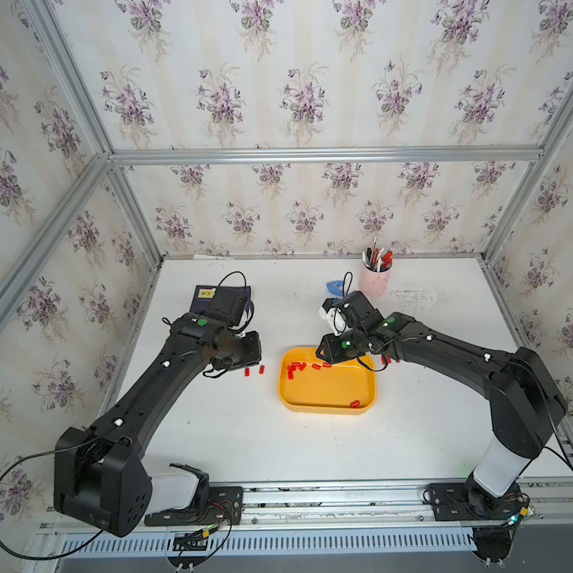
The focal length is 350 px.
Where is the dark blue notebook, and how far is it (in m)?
(203, 294), 1.096 m
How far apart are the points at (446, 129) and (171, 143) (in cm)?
75.1
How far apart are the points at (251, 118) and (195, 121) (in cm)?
14.6
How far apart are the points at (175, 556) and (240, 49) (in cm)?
109.1
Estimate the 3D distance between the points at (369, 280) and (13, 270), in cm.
84.1
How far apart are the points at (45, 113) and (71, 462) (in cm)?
73.9
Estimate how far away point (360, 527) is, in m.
0.73
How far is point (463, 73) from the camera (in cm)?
84.2
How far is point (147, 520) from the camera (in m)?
0.72
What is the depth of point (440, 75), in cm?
84.8
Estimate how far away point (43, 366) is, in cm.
75.7
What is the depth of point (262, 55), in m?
0.81
